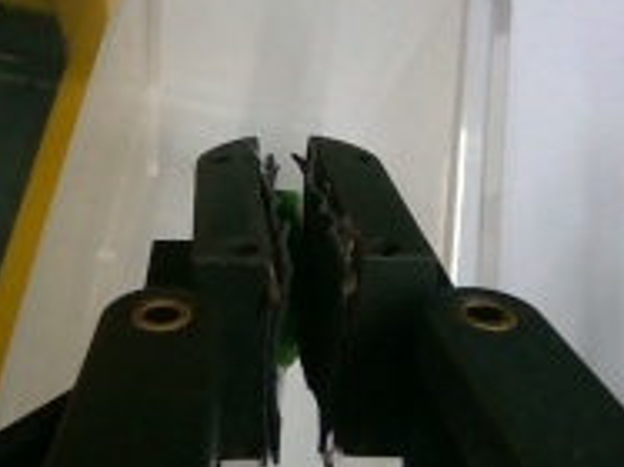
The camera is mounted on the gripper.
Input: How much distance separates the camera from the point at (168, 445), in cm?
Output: I'd estimate 5.7 centimetres.
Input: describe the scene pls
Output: Two black gripper fingers with ragged inner edges point into a pale, bin-like area with clear or whitish walls. A bit of something green shows between them. There's a yellow strip with a dark area beyond it on the left, and a plain pale surface on the right.
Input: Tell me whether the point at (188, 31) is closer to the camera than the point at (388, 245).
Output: nope
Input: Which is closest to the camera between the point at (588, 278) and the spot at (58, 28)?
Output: The spot at (58, 28) sits closer.
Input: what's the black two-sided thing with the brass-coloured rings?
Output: It's the gripper, with its two black fingers.
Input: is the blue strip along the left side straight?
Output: It's yellow, not blue, and looks straight.
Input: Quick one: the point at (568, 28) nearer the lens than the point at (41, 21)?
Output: nope
